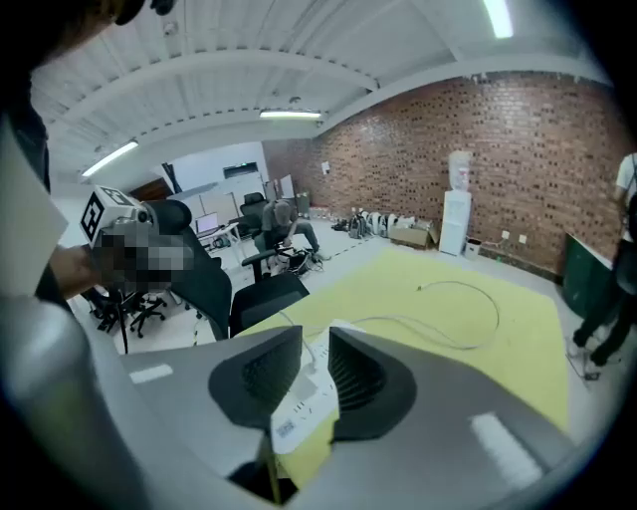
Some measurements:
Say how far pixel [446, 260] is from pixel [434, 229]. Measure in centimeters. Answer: approx. 52.7 centimeters
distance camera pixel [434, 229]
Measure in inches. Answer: approx. 74.0 inches
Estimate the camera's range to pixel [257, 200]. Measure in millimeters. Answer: approx. 2146 millimeters
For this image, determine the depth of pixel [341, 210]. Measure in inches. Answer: approx. 151.9 inches
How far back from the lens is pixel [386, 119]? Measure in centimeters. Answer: approx. 192.8 centimeters
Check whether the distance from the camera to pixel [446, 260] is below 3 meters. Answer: yes
